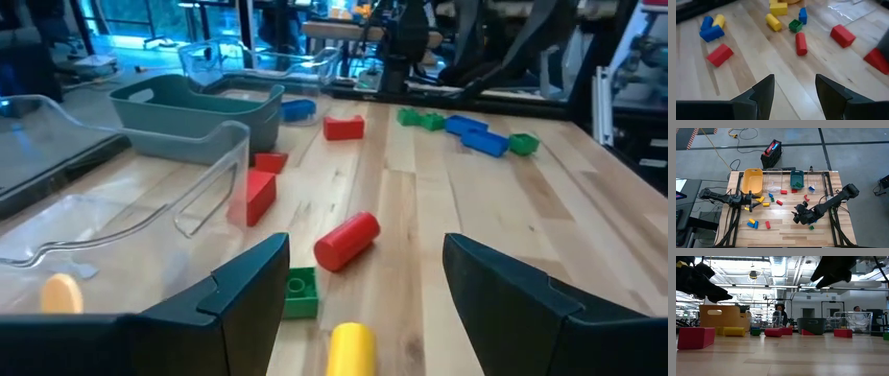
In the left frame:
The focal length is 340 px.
Across and up/down, how far is the yellow cylinder located at 351,350 from where the TCP is pointing in centimeters? Return JSON. Positive means right and down.
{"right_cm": -0.2, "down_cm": 9.6}
Across and up/down, how far is the green brick located at 301,293 from where the TCP is pointing in centimeters? Return JSON. Use signs: + is right and down.
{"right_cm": -3.6, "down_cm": 9.5}
how much to nudge the hand left or right for the red cylinder located at 346,240
(in centimeters) Return JSON. Use signs: + is right.
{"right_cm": -0.2}
Looking at this photo, what's the depth of the yellow cylinder located at 351,350 in centimeters? Return JSON.
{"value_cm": 19.3}
Please estimate how far the red cylinder located at 346,240 lies ahead of the gripper tips along its pointing axis. (in centimeters) Return JSON.
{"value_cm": 15.6}
What is the forward (approach-axis) distance from the jaw tips to the green brick located at 301,293 in centimeters? Return JSON.
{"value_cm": 10.6}
